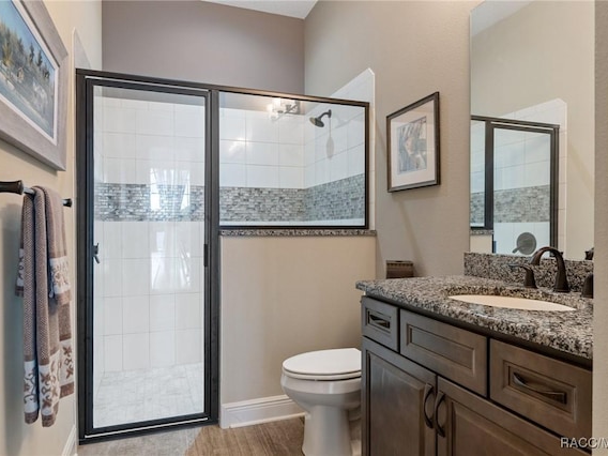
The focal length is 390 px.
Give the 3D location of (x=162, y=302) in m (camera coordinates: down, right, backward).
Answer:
(0.48, -0.91, -2.46)

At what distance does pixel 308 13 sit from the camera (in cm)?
353

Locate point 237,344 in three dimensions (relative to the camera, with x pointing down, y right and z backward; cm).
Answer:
(68, -39, -226)

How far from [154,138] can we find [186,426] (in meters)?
1.74

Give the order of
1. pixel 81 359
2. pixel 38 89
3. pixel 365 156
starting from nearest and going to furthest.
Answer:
pixel 38 89 → pixel 81 359 → pixel 365 156

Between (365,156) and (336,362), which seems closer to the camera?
(336,362)

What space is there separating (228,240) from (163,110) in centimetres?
90

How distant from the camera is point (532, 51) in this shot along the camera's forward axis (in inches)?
59.0

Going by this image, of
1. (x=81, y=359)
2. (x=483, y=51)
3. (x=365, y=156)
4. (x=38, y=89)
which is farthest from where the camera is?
(x=365, y=156)

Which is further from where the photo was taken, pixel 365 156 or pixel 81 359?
pixel 365 156

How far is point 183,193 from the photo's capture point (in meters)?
2.34

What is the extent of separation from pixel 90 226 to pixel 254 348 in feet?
3.78

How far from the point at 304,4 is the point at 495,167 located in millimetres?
2571

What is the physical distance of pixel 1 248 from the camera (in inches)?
40.1

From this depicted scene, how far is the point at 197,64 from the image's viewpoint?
10.9 ft

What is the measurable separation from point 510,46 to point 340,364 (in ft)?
5.27

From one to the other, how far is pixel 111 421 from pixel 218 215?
51.0 inches

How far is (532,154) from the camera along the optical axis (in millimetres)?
1501

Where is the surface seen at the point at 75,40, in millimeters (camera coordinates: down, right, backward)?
(-943, -1147, -1916)

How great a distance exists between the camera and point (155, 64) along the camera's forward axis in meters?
3.18

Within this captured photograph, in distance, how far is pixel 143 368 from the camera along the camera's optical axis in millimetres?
2512

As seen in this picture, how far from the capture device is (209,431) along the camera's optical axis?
217 cm
